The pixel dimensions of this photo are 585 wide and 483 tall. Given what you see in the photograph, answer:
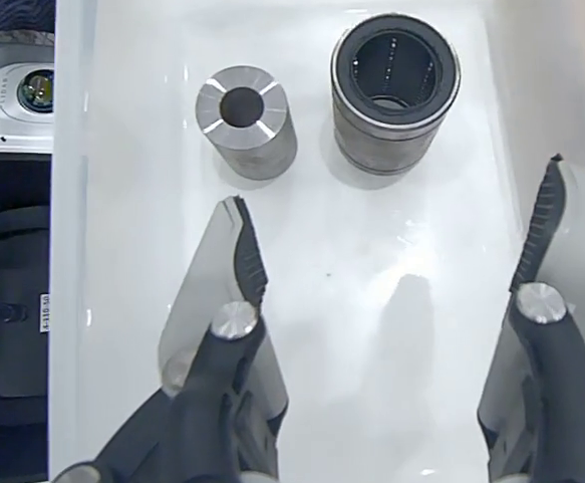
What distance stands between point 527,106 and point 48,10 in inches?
19.30

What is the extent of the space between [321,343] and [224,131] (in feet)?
0.35

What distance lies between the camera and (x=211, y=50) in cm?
26.2

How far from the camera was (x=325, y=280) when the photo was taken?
0.794ft

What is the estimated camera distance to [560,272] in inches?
3.52

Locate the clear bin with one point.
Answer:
[70,106]

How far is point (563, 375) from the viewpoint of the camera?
7.1 centimetres

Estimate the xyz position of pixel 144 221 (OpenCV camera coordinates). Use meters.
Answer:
(-0.068, -0.010, 0.242)

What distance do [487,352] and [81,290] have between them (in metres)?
0.17

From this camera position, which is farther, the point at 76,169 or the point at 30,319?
the point at 30,319

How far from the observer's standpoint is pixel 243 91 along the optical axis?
0.680 feet

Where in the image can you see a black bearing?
(393, 85)

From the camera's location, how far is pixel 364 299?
23.9 cm

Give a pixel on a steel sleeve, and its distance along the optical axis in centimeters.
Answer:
(245, 123), 21.6 centimeters

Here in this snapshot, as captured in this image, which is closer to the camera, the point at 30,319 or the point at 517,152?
the point at 517,152

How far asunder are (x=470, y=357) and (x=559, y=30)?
0.16 m

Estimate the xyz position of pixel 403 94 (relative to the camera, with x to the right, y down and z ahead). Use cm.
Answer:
(4.9, -6.9, 21.6)

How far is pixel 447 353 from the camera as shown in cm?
23.1

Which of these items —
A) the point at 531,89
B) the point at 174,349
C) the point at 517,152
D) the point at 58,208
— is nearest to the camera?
the point at 174,349

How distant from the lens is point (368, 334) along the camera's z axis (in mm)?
237
